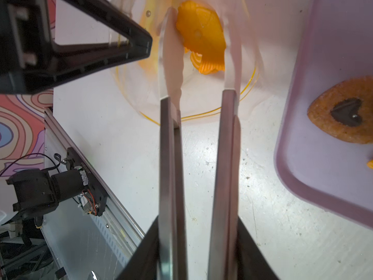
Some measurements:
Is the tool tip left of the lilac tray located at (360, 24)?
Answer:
Yes.
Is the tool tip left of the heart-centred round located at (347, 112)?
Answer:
Yes.
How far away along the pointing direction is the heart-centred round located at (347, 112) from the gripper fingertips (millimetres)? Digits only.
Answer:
73
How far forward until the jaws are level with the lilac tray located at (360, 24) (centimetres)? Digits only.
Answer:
10.0
